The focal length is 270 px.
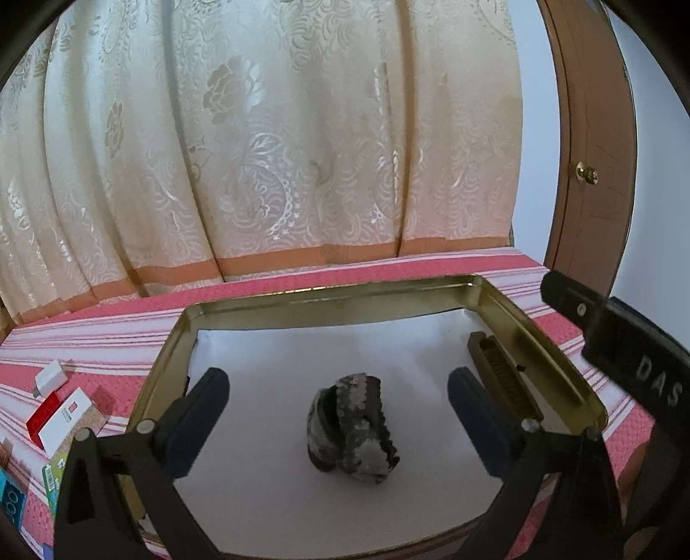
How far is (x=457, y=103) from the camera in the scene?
0.879 ft

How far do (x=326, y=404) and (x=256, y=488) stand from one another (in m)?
0.071

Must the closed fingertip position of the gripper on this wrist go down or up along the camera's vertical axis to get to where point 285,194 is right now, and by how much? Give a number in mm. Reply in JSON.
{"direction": "up", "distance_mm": 161}

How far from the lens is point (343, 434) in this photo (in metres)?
0.123

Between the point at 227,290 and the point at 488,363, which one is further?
the point at 227,290

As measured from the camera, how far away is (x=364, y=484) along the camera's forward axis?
0.408ft

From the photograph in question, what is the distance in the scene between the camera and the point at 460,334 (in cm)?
22.9

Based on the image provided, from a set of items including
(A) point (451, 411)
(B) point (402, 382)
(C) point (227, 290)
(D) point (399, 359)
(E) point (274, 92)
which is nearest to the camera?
(A) point (451, 411)

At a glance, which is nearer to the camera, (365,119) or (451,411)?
(451,411)

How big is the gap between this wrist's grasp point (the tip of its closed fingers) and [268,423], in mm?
80

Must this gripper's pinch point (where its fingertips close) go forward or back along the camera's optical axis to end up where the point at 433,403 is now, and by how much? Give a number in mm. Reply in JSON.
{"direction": "forward", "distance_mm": 40}

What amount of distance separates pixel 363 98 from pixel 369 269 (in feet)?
0.776

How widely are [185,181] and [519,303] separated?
0.451 metres

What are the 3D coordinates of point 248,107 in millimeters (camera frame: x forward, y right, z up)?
(239, -105, 220)

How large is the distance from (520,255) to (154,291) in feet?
2.124

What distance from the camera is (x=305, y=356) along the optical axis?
219mm

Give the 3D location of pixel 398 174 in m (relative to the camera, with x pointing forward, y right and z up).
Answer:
(0.328, 0.084, 0.165)

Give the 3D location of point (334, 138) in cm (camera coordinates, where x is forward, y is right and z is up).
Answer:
(29.5, -0.4, 20.0)

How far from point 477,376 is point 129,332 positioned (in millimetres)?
385

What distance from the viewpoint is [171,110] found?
0.707 ft

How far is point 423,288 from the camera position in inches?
9.59

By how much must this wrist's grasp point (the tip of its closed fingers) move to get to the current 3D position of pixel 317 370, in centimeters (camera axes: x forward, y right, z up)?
(7.6, -1.6, -2.6)

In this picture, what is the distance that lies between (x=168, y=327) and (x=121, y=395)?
10.9 cm

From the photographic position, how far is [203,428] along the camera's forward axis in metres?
0.078

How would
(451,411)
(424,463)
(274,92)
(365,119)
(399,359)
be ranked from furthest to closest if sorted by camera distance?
(365,119), (274,92), (399,359), (451,411), (424,463)

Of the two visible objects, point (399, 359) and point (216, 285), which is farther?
point (216, 285)

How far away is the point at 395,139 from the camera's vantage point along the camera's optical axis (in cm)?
29.8
